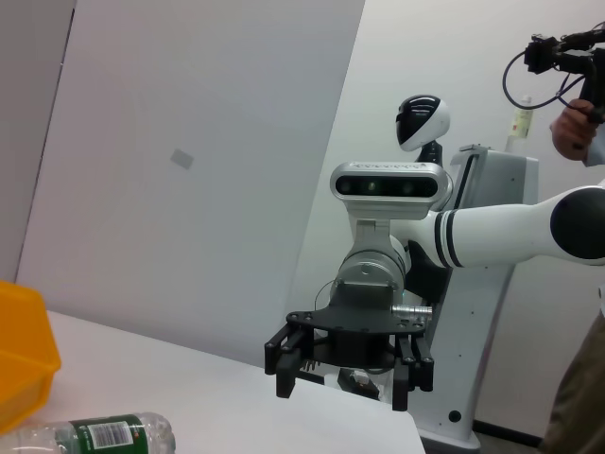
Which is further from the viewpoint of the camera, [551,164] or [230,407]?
[551,164]

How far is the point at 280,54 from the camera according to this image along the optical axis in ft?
2.805

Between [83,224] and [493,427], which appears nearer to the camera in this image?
[83,224]

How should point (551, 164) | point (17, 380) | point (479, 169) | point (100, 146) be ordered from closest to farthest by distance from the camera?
point (17, 380)
point (100, 146)
point (479, 169)
point (551, 164)

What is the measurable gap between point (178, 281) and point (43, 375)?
1.286ft

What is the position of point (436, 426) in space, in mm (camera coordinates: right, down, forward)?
(540, 759, 2242)

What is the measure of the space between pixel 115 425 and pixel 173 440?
5.2cm

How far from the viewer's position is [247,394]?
730 millimetres

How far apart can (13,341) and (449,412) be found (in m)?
1.995

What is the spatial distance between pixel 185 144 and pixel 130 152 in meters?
0.084

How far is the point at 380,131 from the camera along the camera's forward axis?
9.343 ft

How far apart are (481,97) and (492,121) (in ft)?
0.418

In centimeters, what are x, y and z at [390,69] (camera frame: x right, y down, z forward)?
(45.9, -77.9, 281.1)

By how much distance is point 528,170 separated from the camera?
2.204 metres

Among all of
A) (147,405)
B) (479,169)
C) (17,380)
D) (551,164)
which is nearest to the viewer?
(17,380)

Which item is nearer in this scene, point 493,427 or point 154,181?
point 154,181

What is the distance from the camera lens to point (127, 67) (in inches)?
33.93

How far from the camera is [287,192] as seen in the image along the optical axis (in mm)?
876

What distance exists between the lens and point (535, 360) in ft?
9.302

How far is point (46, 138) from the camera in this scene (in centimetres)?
87.3

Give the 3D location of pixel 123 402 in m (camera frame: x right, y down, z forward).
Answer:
(-0.186, 0.186, 0.626)

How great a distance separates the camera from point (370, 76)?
2.819 metres

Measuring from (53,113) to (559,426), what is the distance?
1.329m
